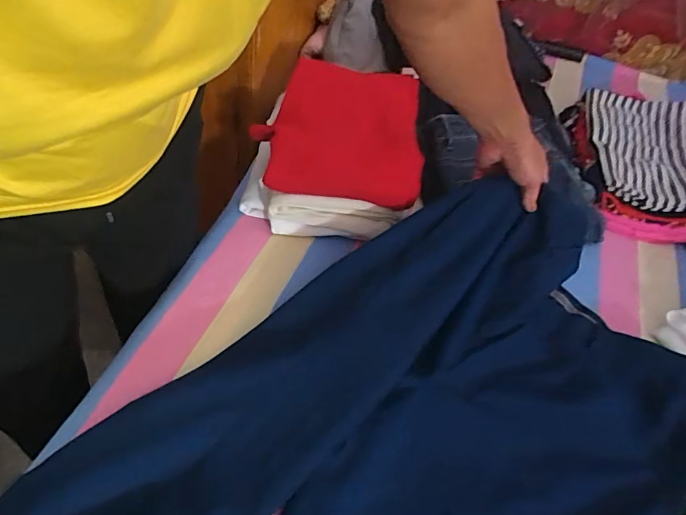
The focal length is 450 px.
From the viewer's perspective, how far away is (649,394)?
0.571 metres

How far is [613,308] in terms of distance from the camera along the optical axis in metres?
0.714

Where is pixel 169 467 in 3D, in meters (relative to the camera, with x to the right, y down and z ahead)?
(-0.164, 0.199, 0.400)

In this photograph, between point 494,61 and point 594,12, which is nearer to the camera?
point 494,61

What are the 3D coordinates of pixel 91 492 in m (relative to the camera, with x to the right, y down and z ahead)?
(-0.229, 0.214, 0.374)

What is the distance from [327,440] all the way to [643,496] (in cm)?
32.6

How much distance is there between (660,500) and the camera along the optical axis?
0.497 meters

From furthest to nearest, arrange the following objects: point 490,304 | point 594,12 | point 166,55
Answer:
point 594,12 > point 490,304 > point 166,55

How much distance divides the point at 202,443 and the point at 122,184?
0.259 metres

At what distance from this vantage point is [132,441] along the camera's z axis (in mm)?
404

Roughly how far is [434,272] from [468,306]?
0.214ft

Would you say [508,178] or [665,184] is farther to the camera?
[665,184]

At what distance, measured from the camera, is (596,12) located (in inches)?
38.13

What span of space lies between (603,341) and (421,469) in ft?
0.959

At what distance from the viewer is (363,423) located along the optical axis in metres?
0.461

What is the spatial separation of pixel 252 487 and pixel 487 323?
33.1 cm

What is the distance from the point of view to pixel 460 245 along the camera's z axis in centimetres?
55.8

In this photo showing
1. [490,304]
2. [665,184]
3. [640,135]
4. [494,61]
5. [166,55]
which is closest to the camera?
[166,55]

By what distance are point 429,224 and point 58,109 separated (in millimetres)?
419

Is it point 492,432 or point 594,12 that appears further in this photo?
point 594,12

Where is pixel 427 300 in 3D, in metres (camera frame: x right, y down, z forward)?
(0.092, 0.050, 0.531)

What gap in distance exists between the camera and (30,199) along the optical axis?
0.354 meters

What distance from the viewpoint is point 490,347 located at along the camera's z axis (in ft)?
1.832
